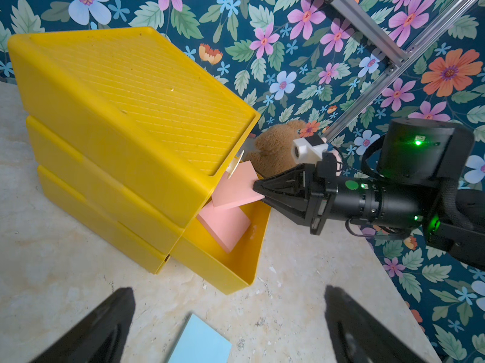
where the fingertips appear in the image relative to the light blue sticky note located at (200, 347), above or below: above
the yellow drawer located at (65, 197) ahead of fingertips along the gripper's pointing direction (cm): 17.5
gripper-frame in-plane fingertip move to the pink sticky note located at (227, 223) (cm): left by 0.9, down by 11.9
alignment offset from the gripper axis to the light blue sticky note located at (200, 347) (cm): left by 4.5, down by 24.0
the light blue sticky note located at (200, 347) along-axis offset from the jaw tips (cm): 9.8
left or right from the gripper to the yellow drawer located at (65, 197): left
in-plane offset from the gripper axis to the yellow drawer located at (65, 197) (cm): left by 22.6, down by 5.2
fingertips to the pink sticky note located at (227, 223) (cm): 23.9
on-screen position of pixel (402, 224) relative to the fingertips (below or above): above
